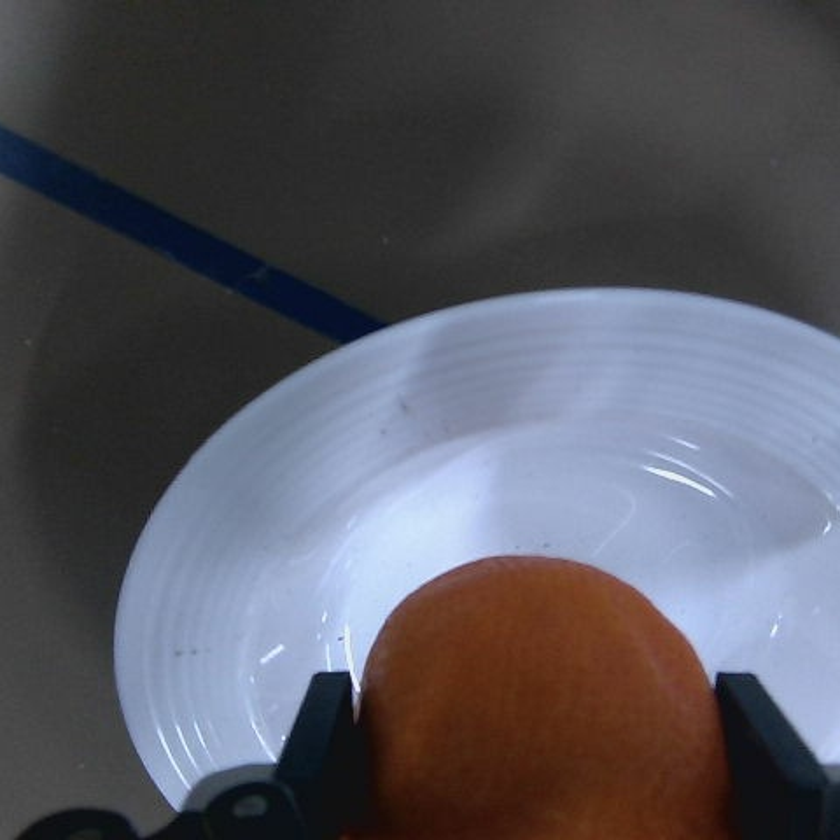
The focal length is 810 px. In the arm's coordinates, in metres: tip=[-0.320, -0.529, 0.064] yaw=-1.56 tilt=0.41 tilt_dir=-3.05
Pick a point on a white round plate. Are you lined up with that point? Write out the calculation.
White round plate: pixel (709, 450)
Going straight down, the gripper lands at: (504, 526)
Offset right in the picture ~ 0.047 m
Offset up in the picture ~ 0.028 m
Picture right, in the arm's axes = (cos(yaw), sin(yaw)) = (cos(-1.56), sin(-1.56)) = (0.011, -1.000)
Picture up, in the arm's axes = (-sin(yaw), cos(yaw)) = (1.000, 0.011)
Move = offset right * picture right + offset up * picture up = 0.047 * (0.011, -1.000) + 0.028 * (1.000, 0.011) = (0.029, -0.047) m
Target = tip + move = (-0.320, -0.529) + (0.029, -0.047) = (-0.291, -0.576) m
Length of the move = sqrt(0.029**2 + (-0.047)**2) = 0.055 m
Lined up (within 0.02 m)? 0.055 >= 0.02, so no
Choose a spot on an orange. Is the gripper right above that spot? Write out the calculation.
Orange: pixel (538, 704)
Going straight down, the gripper lands at: (504, 526)
Offset right in the picture ~ -0.002 m
Offset up in the picture ~ 0.029 m, ignoring height (the point only appears below the landing spot because of the viewpoint)
Picture right, in the arm's axes = (cos(yaw), sin(yaw)) = (cos(-1.56), sin(-1.56)) = (0.011, -1.000)
Picture up, in the arm's axes = (-sin(yaw), cos(yaw)) = (1.000, 0.011)
Move = offset right * picture right + offset up * picture up = -0.002 * (0.011, -1.000) + 0.029 * (1.000, 0.011) = (0.029, 0.002) m
Target = tip + move = (-0.320, -0.529) + (0.029, 0.002) = (-0.291, -0.527) m
Length of the move = sqrt(0.029**2 + 0.002**2) = 0.029 m
Lined up (within 0.02 m)? 0.029 >= 0.02, so no
